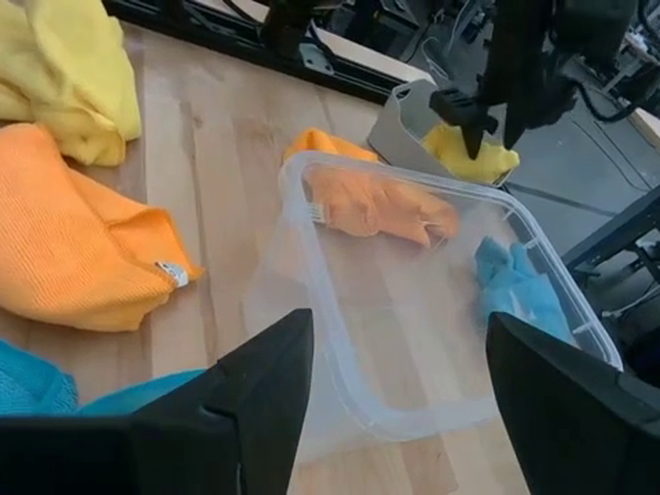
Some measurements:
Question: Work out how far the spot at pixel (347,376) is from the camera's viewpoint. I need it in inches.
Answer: Depth: 8.1 inches.

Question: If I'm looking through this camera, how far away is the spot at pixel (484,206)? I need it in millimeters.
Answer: The depth is 402 millimeters.

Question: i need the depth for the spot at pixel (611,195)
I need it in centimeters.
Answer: 369.1 centimeters from the camera.

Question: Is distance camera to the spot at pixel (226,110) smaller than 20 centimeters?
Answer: No

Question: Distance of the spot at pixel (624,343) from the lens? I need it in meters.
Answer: 2.307 meters, roughly.

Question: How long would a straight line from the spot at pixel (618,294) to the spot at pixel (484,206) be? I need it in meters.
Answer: About 2.812 meters apart.

